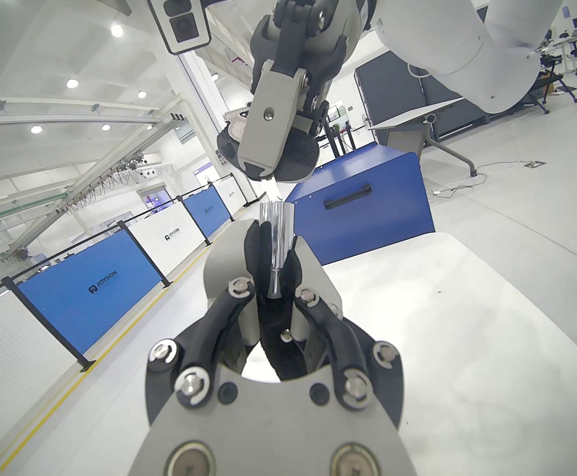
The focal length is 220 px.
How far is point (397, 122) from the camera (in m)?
2.18
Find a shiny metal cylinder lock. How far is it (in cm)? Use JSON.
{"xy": [278, 221], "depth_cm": 11.6}
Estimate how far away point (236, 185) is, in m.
6.57
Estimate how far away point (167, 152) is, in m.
6.26
